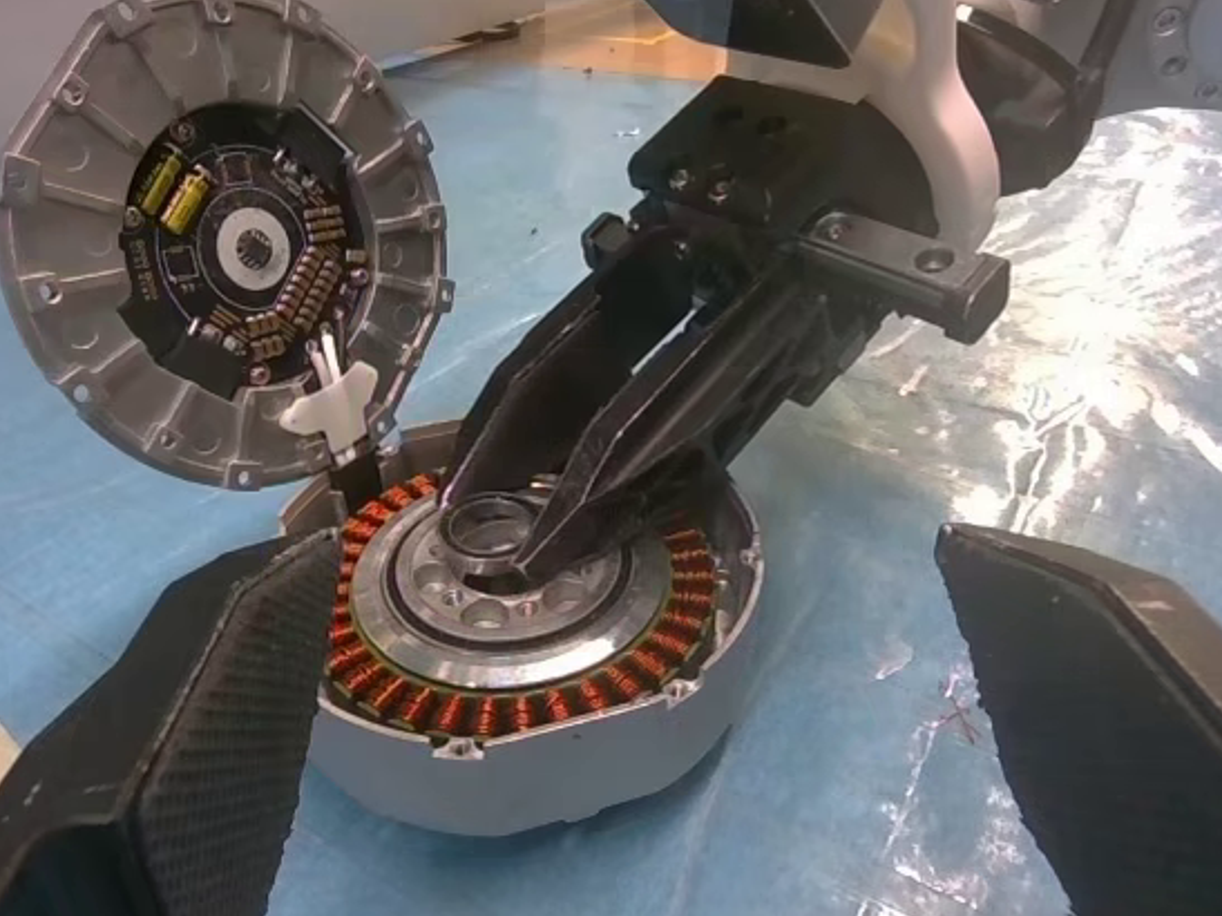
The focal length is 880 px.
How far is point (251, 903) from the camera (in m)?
0.075
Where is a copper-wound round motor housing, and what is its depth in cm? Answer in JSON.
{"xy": [488, 709], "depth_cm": 13.9}
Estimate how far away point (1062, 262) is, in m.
0.335
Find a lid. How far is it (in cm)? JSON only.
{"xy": [220, 215], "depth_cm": 16.1}
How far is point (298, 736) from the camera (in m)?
0.088
